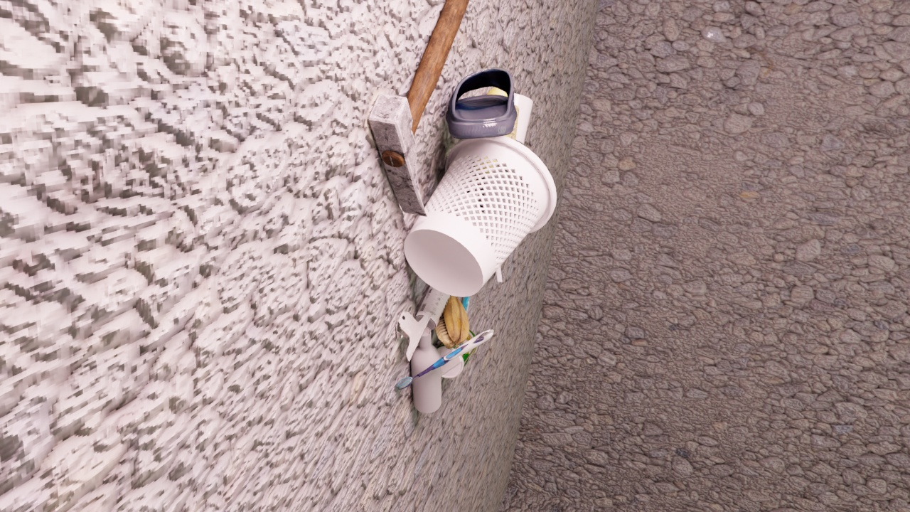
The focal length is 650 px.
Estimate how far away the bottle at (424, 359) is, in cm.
115.4
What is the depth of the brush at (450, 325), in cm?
117.3
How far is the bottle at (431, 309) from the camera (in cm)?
114.1
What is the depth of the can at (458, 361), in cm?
132.4
